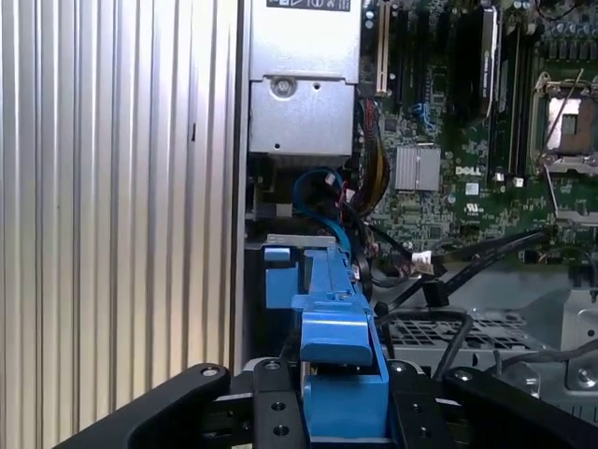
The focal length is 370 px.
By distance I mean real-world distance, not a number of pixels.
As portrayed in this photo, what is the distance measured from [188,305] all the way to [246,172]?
0.749 feet

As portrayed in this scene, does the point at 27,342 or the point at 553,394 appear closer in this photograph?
the point at 553,394

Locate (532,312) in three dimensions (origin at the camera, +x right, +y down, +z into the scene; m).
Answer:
(0.216, 0.078, 0.339)

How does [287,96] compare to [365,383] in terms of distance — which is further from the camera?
[287,96]

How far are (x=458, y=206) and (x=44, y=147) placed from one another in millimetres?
434

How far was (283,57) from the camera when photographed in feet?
0.718

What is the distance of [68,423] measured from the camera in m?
0.403

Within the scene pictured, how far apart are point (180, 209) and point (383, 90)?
237 mm

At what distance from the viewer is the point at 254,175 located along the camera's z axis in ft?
0.822

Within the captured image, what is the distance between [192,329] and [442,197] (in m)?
0.297

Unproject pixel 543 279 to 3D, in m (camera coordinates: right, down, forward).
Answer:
(0.262, 0.054, 0.393)

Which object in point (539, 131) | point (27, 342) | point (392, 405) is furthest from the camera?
point (27, 342)

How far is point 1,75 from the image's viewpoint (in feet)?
1.248

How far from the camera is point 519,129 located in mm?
363

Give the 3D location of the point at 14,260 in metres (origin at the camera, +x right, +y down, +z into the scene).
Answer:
(-0.306, 0.034, 0.392)

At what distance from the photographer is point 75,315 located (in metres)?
0.398

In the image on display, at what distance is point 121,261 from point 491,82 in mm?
387

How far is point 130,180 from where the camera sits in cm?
38.8

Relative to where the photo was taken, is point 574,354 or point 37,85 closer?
point 574,354

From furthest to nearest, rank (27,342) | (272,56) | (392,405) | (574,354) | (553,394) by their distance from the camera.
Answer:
(27,342)
(553,394)
(574,354)
(272,56)
(392,405)

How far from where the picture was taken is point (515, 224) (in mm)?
376

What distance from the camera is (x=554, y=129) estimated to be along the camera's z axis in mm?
367

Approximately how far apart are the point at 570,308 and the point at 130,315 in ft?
1.370
